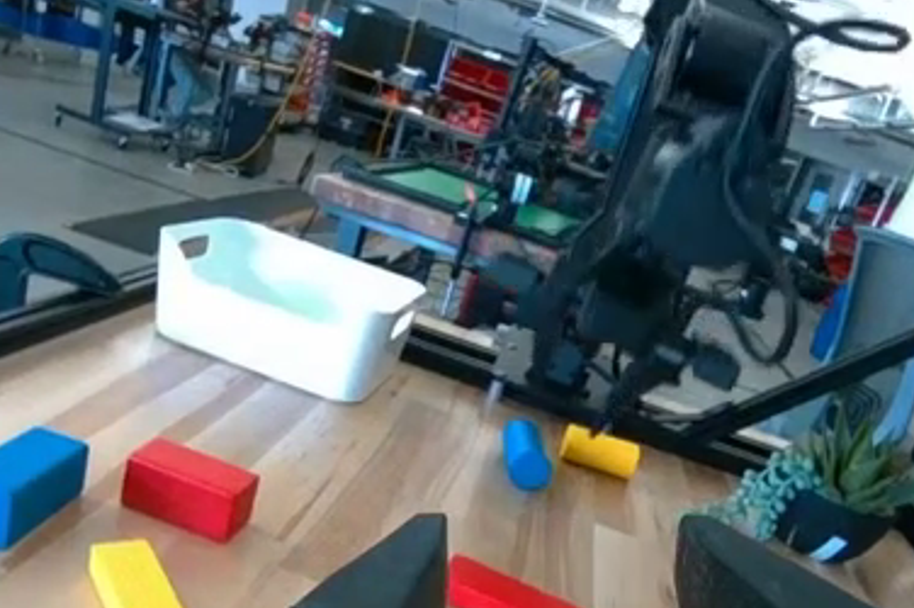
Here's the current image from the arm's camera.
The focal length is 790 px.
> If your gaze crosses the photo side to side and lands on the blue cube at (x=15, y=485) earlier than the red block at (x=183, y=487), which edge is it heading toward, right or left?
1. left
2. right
2
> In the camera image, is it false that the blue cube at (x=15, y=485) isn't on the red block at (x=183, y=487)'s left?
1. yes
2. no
1
